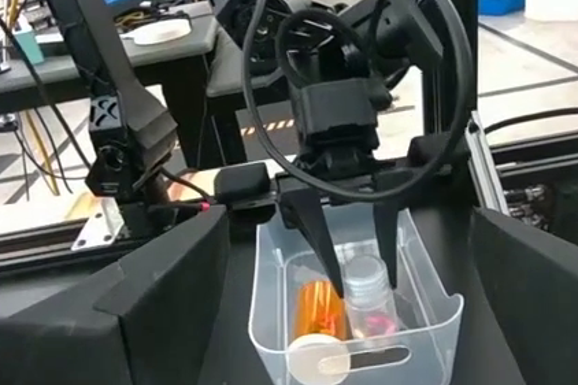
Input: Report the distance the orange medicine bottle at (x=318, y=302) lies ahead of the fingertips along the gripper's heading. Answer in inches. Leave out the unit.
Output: 7.4
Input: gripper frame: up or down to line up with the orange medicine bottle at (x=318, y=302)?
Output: down
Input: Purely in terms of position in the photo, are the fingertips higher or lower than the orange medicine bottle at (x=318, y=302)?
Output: higher
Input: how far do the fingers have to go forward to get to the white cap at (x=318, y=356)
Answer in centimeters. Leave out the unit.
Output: 12.6
